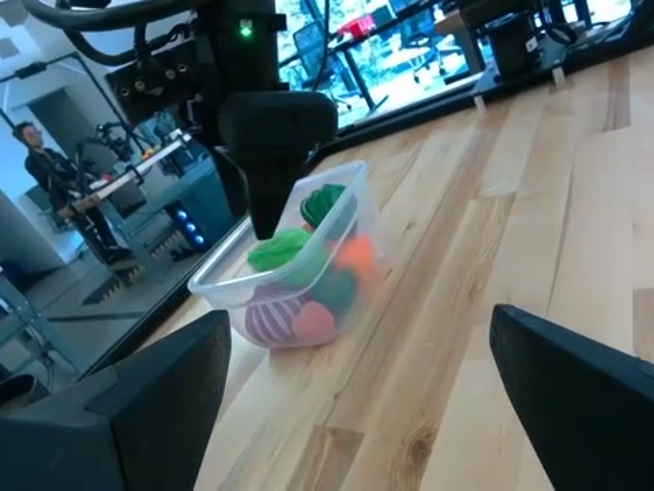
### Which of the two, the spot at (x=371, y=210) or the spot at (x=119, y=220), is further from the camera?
the spot at (x=119, y=220)

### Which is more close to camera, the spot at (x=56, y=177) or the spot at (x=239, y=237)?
the spot at (x=239, y=237)

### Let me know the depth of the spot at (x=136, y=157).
around 151.0 in

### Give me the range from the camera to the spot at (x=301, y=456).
around 10.8 in

